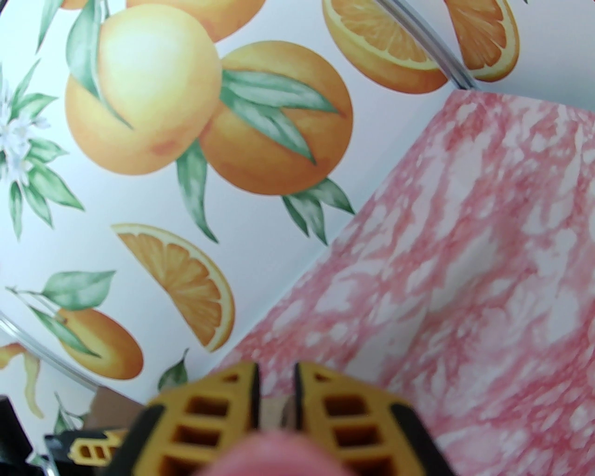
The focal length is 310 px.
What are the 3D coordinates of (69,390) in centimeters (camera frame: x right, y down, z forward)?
(-62.4, 49.8, 63.7)

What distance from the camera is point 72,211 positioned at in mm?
519

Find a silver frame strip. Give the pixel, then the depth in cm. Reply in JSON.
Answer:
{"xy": [447, 70], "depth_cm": 46.9}

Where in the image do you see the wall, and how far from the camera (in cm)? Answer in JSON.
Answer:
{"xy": [139, 209], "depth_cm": 53.5}

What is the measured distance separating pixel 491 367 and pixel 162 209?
0.55 metres

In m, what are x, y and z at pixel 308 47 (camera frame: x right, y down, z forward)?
(0.049, -0.293, 0.452)

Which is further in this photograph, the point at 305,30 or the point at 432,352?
the point at 305,30

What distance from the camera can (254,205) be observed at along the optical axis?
1.819 ft

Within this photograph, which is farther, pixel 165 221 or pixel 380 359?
pixel 165 221

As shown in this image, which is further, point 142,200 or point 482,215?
point 142,200

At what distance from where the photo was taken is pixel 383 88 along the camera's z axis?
490mm

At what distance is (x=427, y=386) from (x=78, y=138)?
649mm

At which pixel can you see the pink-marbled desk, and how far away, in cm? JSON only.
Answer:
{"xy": [465, 256], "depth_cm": 29.6}

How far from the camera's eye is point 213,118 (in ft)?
1.59

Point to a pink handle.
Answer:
(274,452)

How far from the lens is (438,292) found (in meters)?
0.30

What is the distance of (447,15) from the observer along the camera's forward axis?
346 mm

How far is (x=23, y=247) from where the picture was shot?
0.53 m

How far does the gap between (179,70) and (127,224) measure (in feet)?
0.99

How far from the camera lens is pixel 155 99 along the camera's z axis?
460 millimetres

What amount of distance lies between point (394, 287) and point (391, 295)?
12 millimetres
